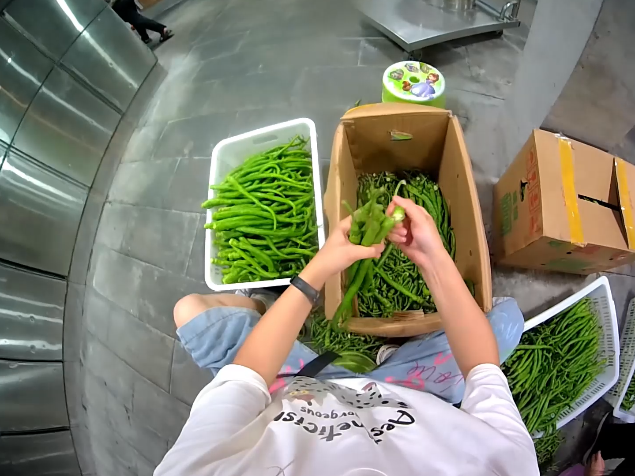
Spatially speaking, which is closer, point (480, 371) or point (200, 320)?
point (480, 371)

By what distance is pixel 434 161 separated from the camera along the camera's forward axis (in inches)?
33.31

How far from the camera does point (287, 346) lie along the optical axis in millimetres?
404

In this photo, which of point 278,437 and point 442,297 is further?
point 442,297

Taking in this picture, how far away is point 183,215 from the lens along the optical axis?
1233 mm

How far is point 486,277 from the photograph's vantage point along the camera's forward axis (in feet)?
1.61

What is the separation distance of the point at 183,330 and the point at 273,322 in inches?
10.63

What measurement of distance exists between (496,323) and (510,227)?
38.5cm

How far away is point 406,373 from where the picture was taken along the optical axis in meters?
0.51

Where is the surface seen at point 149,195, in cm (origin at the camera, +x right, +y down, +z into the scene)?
(-97.3, -24.5, 133.5)

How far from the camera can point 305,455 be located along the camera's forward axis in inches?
8.00

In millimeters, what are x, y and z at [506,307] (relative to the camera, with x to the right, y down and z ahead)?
(412, 153, 472)

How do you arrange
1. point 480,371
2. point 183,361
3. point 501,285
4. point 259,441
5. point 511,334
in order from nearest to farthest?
1. point 259,441
2. point 480,371
3. point 511,334
4. point 501,285
5. point 183,361

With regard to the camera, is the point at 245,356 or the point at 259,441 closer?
the point at 259,441

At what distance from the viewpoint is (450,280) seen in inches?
14.74

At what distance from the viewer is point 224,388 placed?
31.1 cm

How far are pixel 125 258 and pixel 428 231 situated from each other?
61.62 inches

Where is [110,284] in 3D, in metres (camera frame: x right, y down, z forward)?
(-1.256, 0.278, 1.265)

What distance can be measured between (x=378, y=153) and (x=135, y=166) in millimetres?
1561

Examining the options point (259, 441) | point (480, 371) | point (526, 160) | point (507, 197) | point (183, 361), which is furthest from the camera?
point (183, 361)

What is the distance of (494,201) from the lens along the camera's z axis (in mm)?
851

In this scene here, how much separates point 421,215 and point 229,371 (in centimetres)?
36.2

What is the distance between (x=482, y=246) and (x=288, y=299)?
1.373 ft
